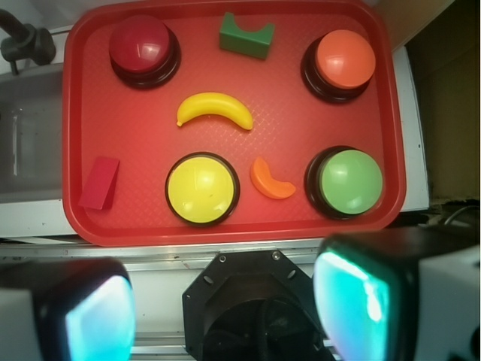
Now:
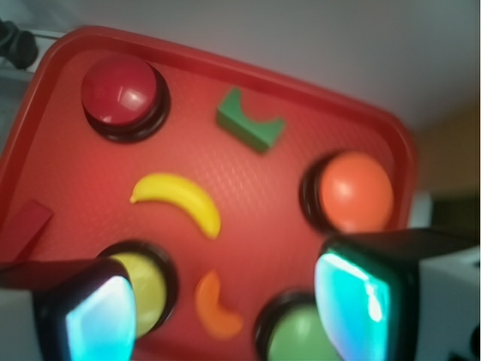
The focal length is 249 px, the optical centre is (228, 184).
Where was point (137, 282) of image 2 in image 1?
[208, 171]
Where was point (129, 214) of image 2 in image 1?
[180, 137]
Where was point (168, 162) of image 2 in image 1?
[195, 88]
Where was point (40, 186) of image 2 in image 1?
[102, 141]
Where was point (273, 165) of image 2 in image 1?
[276, 64]
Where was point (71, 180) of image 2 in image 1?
[125, 128]
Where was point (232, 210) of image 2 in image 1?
[256, 107]
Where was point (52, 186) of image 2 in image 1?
[112, 137]
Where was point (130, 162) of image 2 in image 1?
[166, 99]
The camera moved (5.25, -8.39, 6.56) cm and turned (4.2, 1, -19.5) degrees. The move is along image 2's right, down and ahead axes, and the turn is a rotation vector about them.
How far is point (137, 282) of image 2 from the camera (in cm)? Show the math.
In image 1: (208, 171)
Lens distortion: small
Without the rotation = (208, 171) rotated by (-4.2, -1, 19.5) degrees = (206, 182)
Shift in y = 182 - 282 = -100 px
Pixels from centre = 182 - 184 = -2 px
Depth = (focal length × move down - pixels from centre × move ahead) / shift = (249 × (-8.39) - (-2) × 6.56) / (-100) = (-2089.11 - (-13.12)) / (-100) = -2075.99 / (-100) = 20.8 cm
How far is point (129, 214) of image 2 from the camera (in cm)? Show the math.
In image 1: (180, 137)
Lens distortion: small
Without the rotation = (180, 137) rotated by (-4.2, -1, 19.5) degrees = (191, 141)
Shift in y = 141 - 214 = -73 px
Pixels from centre = 141 - 184 = -43 px
Depth = (focal length × move down - pixels from centre × move ahead) / shift = (249 × (-8.39) - (-43) × 6.56) / (-73) = (-2089.11 - (-282.08)) / (-73) = -1807.03 / (-73) = 24.8 cm
